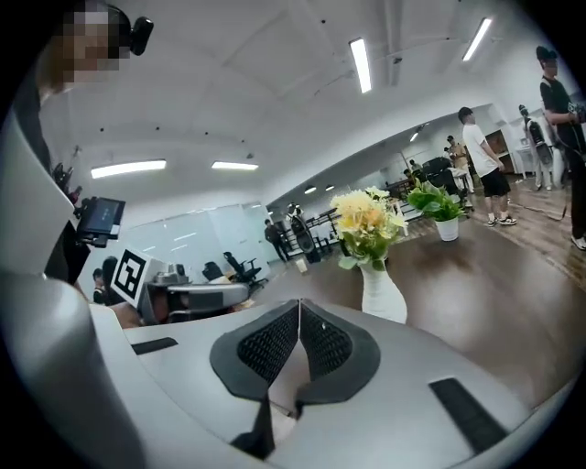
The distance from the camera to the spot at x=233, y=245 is 3.5 m.
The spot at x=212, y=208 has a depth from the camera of 3.3 m.
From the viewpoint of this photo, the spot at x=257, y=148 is 3.6 m away.
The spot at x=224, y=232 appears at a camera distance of 3.4 m.
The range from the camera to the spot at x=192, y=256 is 2.6 m.
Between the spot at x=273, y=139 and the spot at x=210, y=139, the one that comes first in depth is the spot at x=210, y=139.
